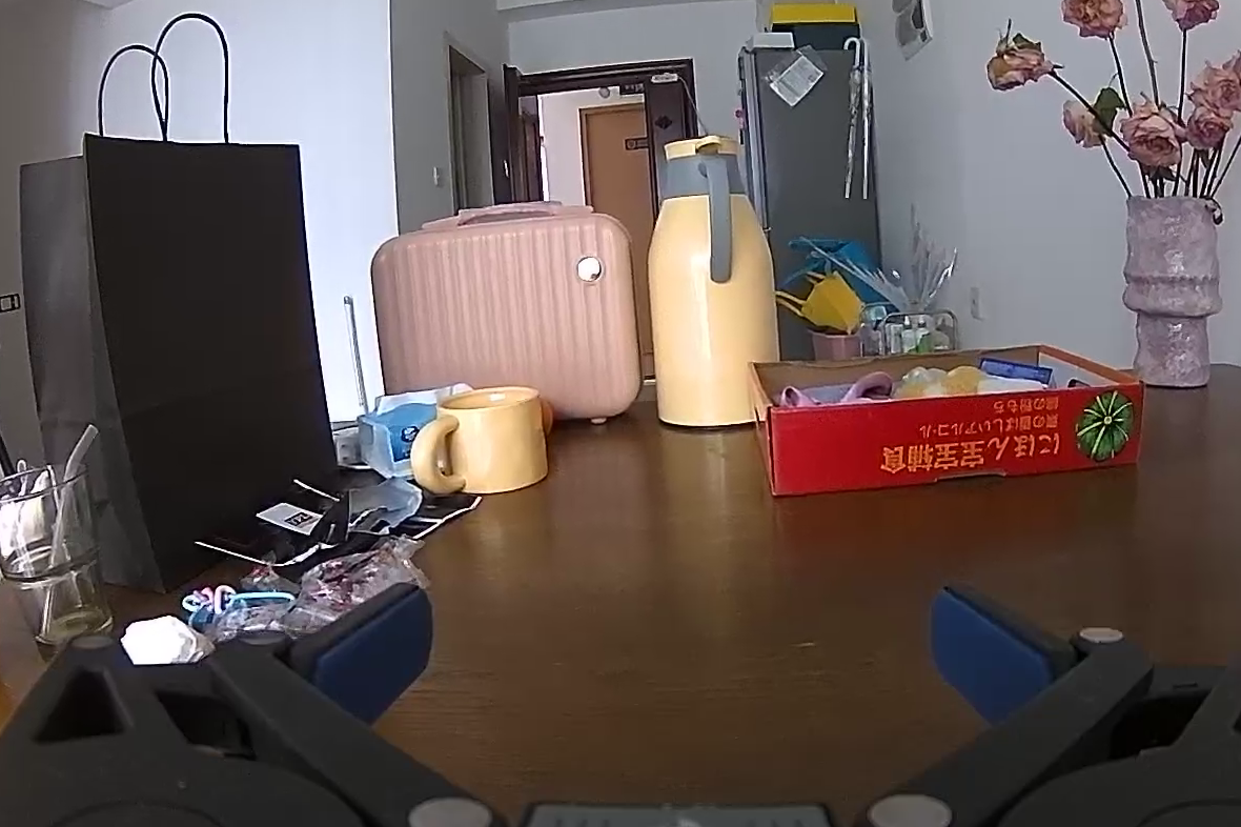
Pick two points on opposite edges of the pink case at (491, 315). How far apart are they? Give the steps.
True size ≈ 29.8 cm
Endpoints: (377, 325), (633, 304)
Apparent size = √((633 − 377)² + (325 − 304)²) = 257 px
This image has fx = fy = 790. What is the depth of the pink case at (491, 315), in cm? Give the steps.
Depth = focal length × true size ÷ apparent size = 790 × 29.8 ÷ 257 = 91.6 cm
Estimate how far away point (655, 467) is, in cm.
71.9
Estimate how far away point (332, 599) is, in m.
0.43
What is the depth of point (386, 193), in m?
2.93
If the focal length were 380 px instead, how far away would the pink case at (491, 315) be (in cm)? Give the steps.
Depth = focal length × true size ÷ apparent size = 380 × 29.8 ÷ 257 = 44.1 cm
